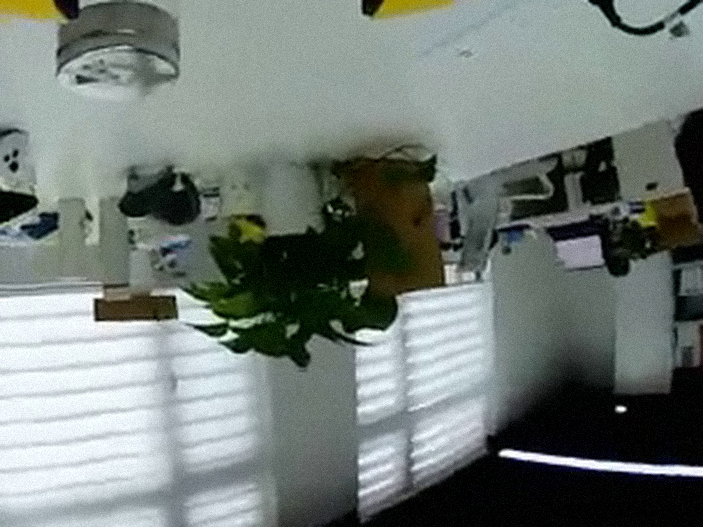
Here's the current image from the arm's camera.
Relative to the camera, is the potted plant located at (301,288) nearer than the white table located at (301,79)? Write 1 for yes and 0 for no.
0
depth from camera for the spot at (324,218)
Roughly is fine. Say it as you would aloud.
Eighty-seven centimetres
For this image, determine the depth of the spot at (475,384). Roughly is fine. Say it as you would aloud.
Four hundred seven centimetres
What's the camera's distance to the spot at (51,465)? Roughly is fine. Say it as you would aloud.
One hundred eighty-six centimetres
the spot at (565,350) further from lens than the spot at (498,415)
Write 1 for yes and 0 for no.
1
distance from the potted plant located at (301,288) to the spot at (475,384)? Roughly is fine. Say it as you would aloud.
Three hundred sixty-one centimetres
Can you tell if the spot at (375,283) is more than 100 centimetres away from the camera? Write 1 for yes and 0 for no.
0
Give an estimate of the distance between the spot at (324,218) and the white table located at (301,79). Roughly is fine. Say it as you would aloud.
Forty centimetres
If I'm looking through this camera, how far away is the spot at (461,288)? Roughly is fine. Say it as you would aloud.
Three hundred ninety-nine centimetres
